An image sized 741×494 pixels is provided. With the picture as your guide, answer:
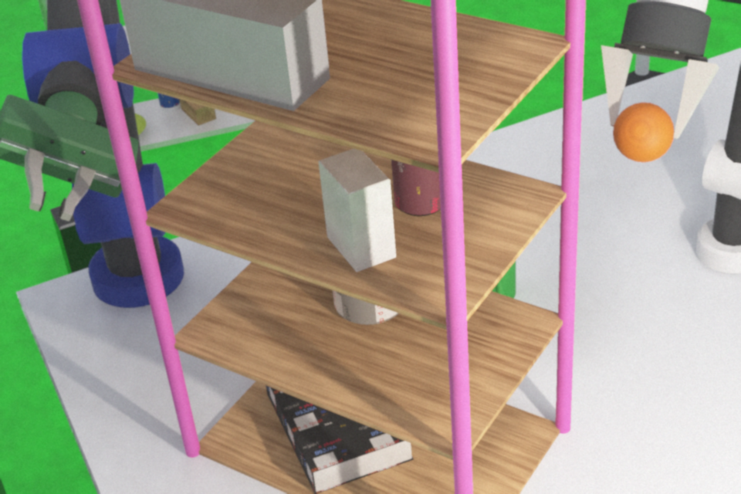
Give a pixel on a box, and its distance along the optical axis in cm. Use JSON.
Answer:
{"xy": [357, 208], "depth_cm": 113.4}

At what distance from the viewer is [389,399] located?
50.37 inches

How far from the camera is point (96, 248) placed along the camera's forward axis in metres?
2.78

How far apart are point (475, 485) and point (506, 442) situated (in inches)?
2.88

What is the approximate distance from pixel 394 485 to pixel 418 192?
375 millimetres

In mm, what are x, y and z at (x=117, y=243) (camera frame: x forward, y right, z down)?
(1659, -333, -5)

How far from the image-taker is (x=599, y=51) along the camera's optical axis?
3637 mm

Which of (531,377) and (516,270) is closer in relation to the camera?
(531,377)

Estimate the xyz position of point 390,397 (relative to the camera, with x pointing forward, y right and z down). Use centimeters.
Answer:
(128.2, 2.0, 15.3)

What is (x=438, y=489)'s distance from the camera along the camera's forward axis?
1.40m

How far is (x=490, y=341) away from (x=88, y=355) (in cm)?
57.3

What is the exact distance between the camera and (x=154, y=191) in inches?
64.07

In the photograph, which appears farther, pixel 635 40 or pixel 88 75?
pixel 88 75

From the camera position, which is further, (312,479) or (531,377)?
(531,377)

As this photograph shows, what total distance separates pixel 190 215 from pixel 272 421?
34.2 centimetres

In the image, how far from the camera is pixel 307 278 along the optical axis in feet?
3.86

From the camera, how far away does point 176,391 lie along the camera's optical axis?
1.41 metres

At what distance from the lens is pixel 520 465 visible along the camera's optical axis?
4.659 ft
